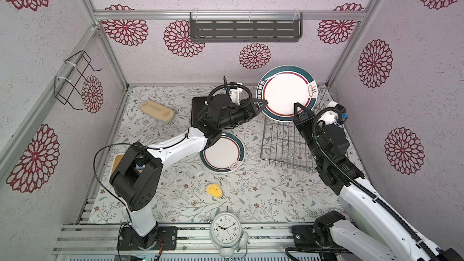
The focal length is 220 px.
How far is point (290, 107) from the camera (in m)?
0.733
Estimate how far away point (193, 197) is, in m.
0.850
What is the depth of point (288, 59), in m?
1.165
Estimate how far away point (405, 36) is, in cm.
78.4
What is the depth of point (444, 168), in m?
0.658
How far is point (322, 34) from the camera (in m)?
1.047
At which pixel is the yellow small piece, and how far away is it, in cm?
(214, 190), 84.1 cm
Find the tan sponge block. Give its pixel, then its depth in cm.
(152, 109), 107.6 cm
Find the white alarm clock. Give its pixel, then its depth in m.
(226, 232), 0.735 m
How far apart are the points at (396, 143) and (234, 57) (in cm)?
78.8
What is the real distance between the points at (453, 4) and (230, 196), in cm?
93.4
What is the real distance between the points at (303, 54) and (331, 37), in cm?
14.6
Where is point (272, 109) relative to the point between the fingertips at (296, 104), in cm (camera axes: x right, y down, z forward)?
-8.0, 1.9, 1.4
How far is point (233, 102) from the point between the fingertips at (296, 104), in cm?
21.5
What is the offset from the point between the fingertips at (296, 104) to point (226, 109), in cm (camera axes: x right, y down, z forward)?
-24.4, 1.7, -10.4
